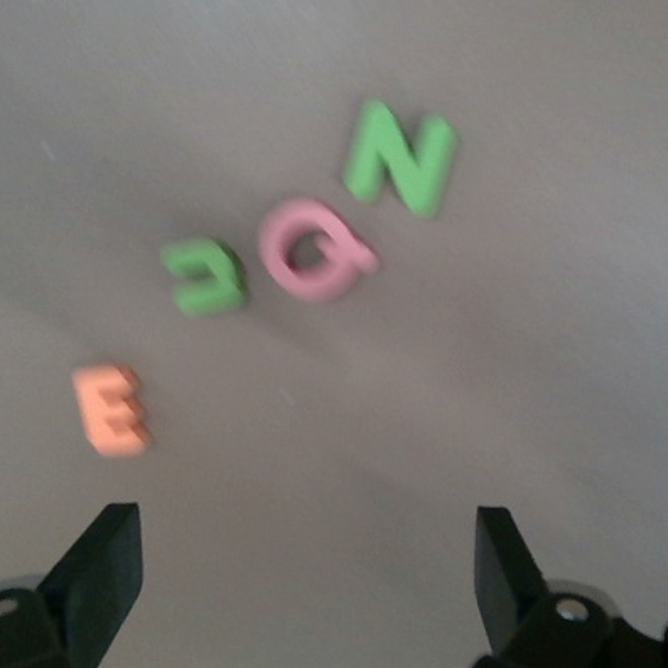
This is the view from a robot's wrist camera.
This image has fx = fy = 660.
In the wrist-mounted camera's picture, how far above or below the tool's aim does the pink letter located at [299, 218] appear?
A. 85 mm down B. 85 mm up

B. 85 mm up

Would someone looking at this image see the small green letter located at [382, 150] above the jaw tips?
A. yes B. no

A. yes

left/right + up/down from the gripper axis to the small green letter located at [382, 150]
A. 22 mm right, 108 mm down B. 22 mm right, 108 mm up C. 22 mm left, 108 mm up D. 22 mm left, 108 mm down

B. 22 mm right, 108 mm up

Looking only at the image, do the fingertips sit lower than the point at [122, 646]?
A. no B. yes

A. no

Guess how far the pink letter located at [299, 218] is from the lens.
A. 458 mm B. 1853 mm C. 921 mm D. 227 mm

D. 227 mm

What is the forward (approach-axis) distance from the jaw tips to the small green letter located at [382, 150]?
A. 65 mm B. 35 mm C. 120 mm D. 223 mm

A. 65 mm

